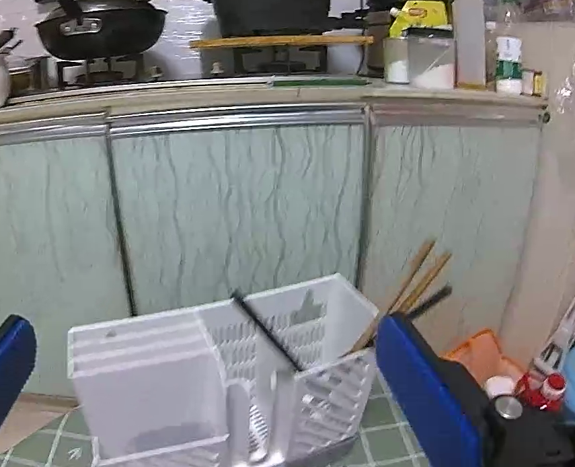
Estimate the camera's range to the white rack at (223, 405).
Answer: 28.7cm
farther from camera: the spot at pixel (431, 429) or the spot at pixel (147, 325)?
Answer: the spot at pixel (147, 325)
What's the camera depth reading for the spot at pixel (162, 70)?
Answer: 111.7cm
Find the depth of the spot at pixel (366, 24).
Answer: 85.0cm
Compute the depth of the spot at pixel (37, 311) in camera coordinates.
Answer: 73.7cm
In three-dimensional space, how far apart are the spot at pixel (37, 311) and the white rack at (223, 405)?
Answer: 65.1cm
